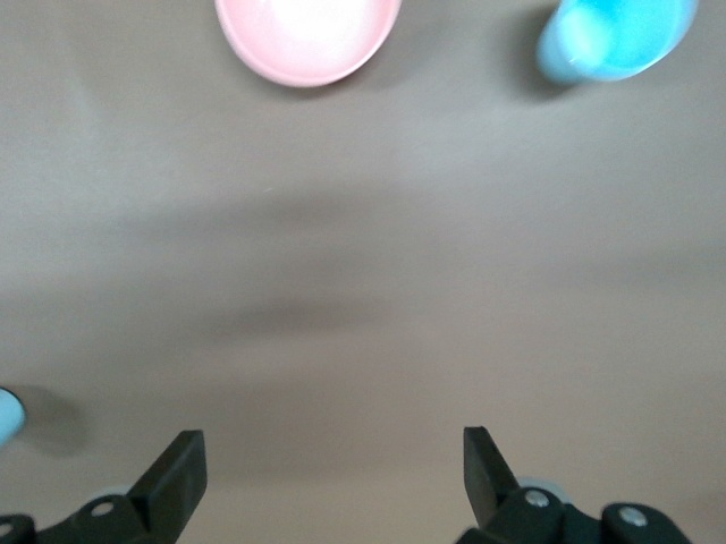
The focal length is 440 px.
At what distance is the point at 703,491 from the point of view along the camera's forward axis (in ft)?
1.47

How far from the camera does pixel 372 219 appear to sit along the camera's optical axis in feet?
1.32

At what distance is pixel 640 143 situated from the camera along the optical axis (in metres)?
0.37

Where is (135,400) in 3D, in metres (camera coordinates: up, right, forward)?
(-0.137, -0.248, 0.468)

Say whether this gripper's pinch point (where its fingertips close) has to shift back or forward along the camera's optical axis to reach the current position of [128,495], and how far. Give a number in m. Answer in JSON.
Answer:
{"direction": "back", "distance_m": 0.052}

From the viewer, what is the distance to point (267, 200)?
40.4 centimetres

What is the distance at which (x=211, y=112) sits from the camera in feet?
1.27

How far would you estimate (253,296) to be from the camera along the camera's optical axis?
43.0cm

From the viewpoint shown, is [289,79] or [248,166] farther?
[248,166]

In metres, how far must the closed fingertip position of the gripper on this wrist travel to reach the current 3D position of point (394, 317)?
0.26

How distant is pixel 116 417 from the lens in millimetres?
475

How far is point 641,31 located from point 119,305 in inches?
20.23

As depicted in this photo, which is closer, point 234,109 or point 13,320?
point 234,109

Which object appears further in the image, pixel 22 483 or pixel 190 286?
pixel 22 483

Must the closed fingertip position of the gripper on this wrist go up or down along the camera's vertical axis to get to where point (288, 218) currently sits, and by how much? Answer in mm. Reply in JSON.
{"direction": "up", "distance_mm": 111}

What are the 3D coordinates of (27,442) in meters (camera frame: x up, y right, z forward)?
(-0.189, -0.379, 0.488)

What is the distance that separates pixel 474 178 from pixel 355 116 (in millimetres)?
118

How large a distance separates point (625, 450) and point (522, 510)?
0.43 m

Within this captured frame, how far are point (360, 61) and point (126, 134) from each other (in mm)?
228

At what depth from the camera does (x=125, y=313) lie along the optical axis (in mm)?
443

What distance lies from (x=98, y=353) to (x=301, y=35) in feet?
1.22

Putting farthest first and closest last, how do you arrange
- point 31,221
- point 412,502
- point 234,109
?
point 412,502 → point 31,221 → point 234,109

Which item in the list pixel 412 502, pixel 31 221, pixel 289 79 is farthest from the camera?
pixel 412 502

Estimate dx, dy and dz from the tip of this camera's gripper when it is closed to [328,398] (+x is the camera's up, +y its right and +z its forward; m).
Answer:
(-0.069, -0.028, 0.288)

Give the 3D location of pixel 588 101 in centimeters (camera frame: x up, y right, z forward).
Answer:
(14.4, 18.6, 36.3)

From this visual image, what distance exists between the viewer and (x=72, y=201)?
41.7 cm

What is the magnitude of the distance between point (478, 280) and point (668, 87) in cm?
22.1
